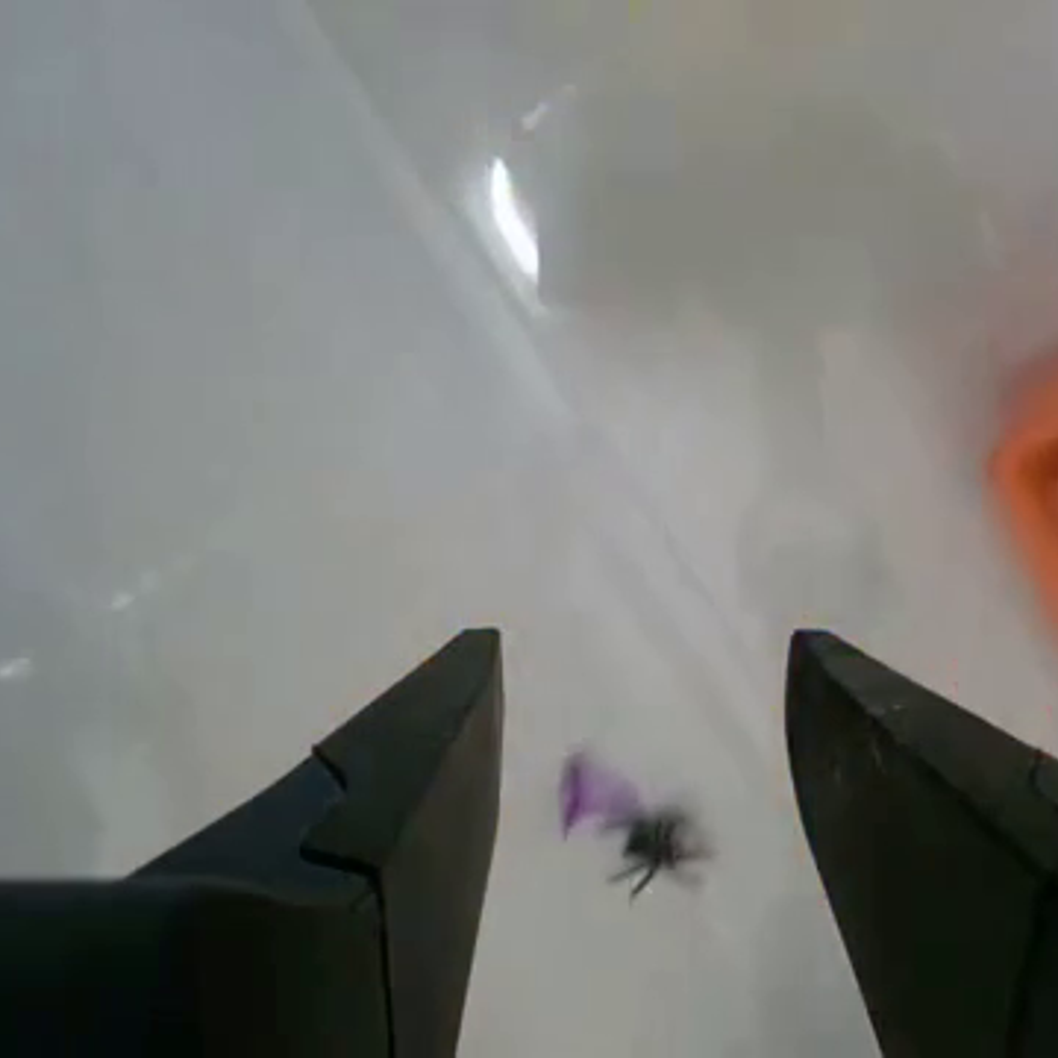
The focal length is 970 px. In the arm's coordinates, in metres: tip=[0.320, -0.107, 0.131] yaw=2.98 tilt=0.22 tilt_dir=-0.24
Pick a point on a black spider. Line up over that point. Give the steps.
Black spider: pixel (662, 847)
Going straight down, the gripper lands at: (737, 419)
Offset right in the picture ≈ -0.015 m
Offset up in the picture ≈ -0.131 m
Picture right, in the arm's axes = (cos(yaw), sin(yaw)) = (cos(2.98), sin(2.98)) = (-0.987, 0.161)
Picture up, in the arm's axes = (-sin(yaw), cos(yaw)) = (-0.161, -0.987)
Move = offset right · picture right + offset up · picture up = -0.015 · (-0.987, 0.161) + (-0.131) · (-0.161, -0.987) = (0.036, 0.127) m
Target = tip + move = (0.320, -0.107) + (0.036, 0.127) = (0.356, 0.020) m
Distance to move = √(0.036² + 0.127²) = 0.132 m
Already lined up (within 0.02 m)? 0.132 ≥ 0.02, so no
